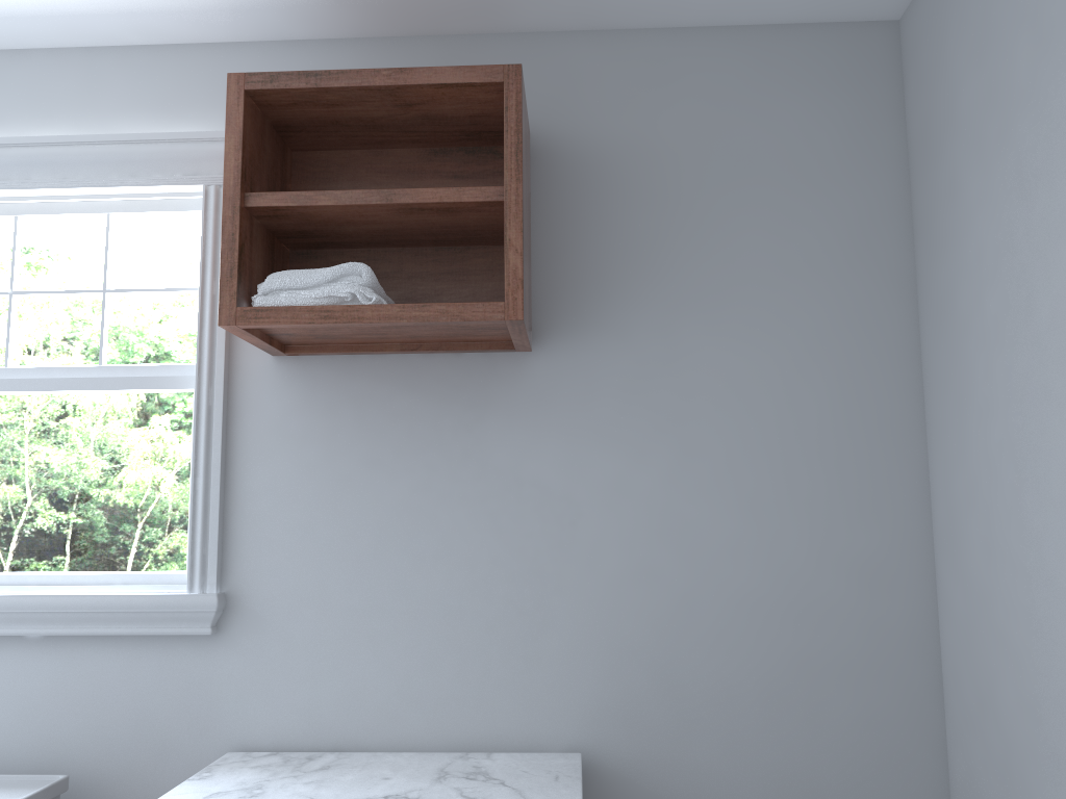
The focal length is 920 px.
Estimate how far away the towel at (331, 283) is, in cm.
209.9
